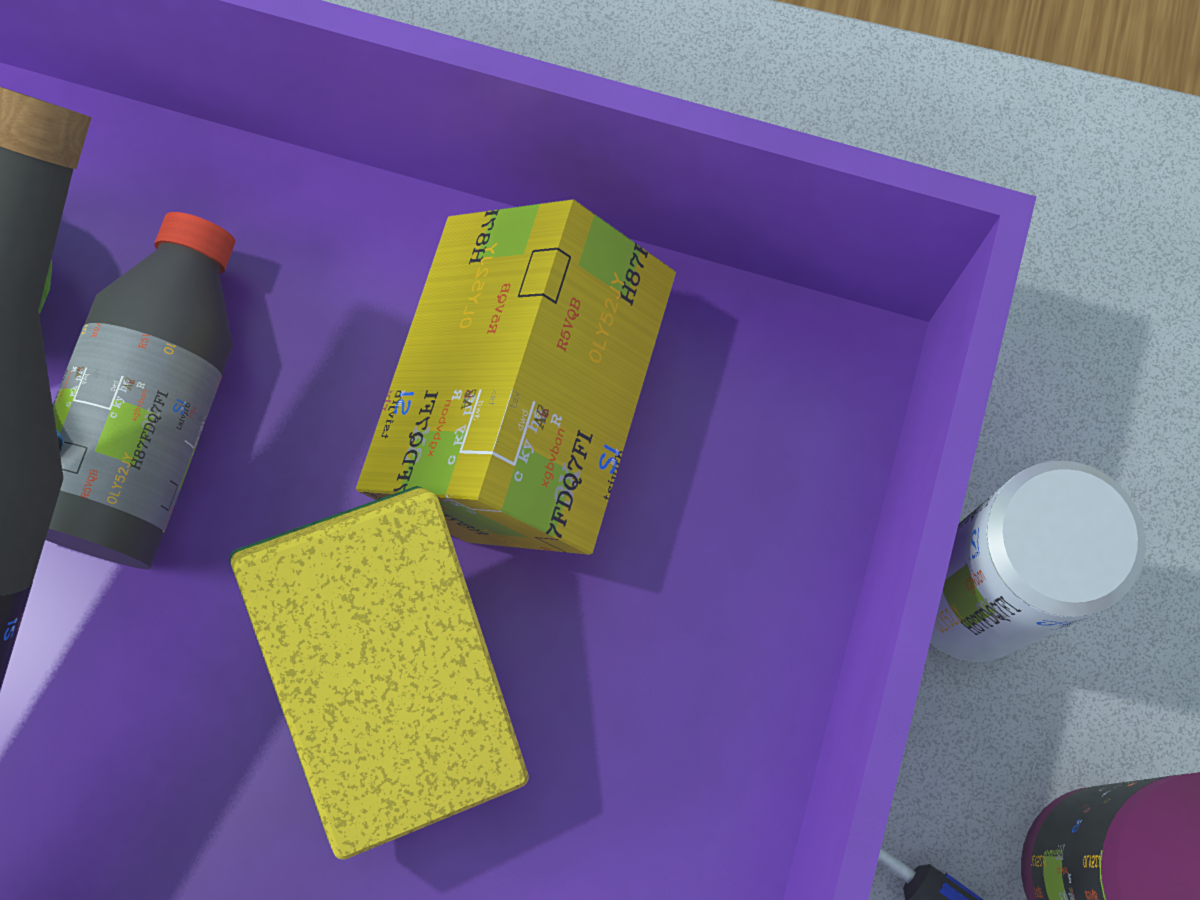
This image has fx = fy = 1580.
Q1. How far is the box at (521, 375) from me, looking through this camera, in centimeters? Reply in plain English.
A1. The camera is separated from the box at (521, 375) by 57.4 centimeters.

Q2. What depth would a depth sensor at the camera report for the spot at (409, 548), in centimeters? Reply in plain English.
A2. The camera is separated from the spot at (409, 548) by 55.8 centimeters.

Q3. Give me the depth of the sponge at (380, 669). Use centimeters. Reply in plain English.
A3. From the viewpoint of this photo, the sponge at (380, 669) is 55.8 centimeters away.

Q4. Need depth of the bottle at (141, 394) from the camera. Use centimeters. Reply in plain English.
A4. Measured from the camera, the bottle at (141, 394) is 60.9 centimeters away.

Q5. Which one is more in the foreground, the can at (1037, 560) or the spot at (1150, 128)? Reply in plain English.
A5. Of the spot at (1150, 128) and the can at (1037, 560), the one nearer the lens is the can at (1037, 560).

Q6. the spot at (1009, 370) further from lens than the spot at (1063, 891)
A6. yes

